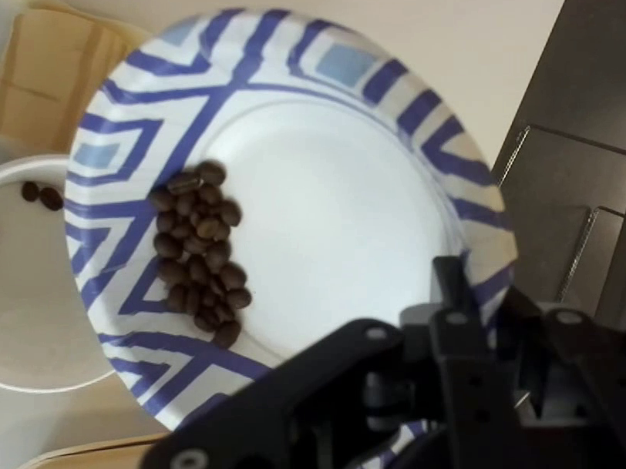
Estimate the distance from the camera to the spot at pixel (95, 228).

8.0 inches

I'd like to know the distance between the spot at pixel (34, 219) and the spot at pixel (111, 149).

5.7 inches

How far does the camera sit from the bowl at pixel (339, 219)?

8.0 inches

